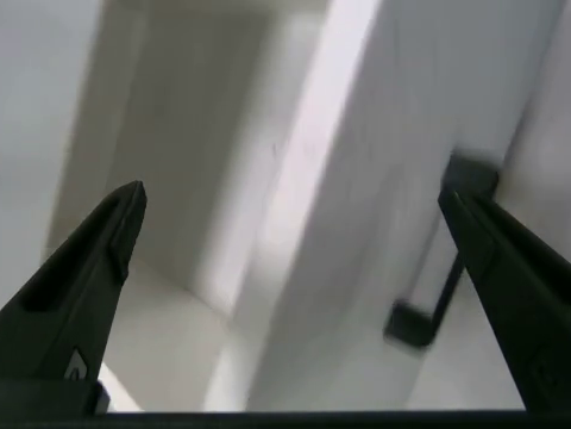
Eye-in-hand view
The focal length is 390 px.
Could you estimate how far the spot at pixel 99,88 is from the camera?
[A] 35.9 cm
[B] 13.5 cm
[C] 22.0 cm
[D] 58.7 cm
[C]
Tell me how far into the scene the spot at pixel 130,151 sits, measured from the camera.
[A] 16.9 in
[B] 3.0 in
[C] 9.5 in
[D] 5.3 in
[C]
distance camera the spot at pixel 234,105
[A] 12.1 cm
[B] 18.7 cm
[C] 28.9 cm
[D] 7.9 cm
[C]
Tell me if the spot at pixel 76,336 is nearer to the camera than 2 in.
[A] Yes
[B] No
[B]
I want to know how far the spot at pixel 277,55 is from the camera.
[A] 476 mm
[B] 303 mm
[B]
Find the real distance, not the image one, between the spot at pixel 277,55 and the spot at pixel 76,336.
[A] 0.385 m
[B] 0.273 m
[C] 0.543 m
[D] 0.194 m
[B]
